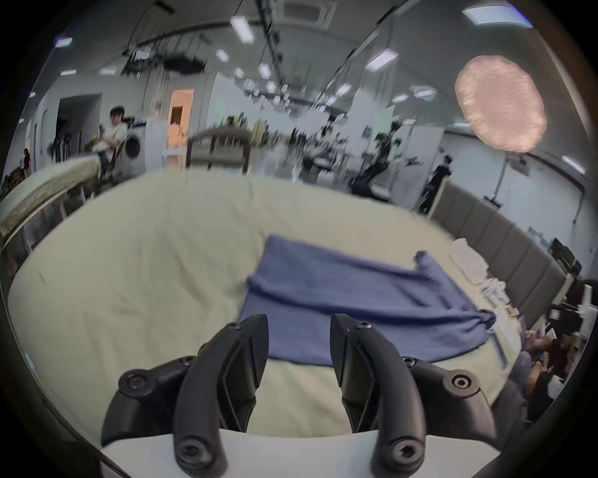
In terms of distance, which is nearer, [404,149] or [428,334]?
[428,334]

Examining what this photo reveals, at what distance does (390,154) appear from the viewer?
225.8 centimetres

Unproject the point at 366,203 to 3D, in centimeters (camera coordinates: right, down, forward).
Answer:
(38.8, -20.4, 95.9)

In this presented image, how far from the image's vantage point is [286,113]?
19.595 feet

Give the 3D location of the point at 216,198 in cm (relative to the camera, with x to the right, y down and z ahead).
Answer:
(-28.4, -13.9, 55.2)

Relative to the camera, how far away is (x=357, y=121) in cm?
487.4

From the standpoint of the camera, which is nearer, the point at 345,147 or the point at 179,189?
the point at 179,189

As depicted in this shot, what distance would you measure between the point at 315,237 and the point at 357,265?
134 mm

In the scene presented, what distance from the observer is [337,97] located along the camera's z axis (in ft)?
18.105

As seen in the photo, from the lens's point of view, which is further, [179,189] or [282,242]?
[179,189]

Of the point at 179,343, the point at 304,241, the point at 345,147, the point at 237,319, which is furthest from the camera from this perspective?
the point at 345,147

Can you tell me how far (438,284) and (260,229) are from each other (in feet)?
1.778

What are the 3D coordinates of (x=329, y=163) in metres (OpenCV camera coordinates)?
(0.698, -1.787, 3.877)

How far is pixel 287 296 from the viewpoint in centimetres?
28.7

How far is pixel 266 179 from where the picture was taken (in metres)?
0.872

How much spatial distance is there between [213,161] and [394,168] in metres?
3.514

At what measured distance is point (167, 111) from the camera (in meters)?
4.526

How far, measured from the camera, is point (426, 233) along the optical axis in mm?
816

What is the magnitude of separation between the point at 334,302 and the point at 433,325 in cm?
24.8

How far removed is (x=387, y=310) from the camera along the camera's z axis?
0.993ft

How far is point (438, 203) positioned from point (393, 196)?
2.427m

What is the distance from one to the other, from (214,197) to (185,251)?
0.304 metres

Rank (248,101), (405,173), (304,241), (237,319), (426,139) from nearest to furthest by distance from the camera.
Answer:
(237,319) → (304,241) → (426,139) → (405,173) → (248,101)
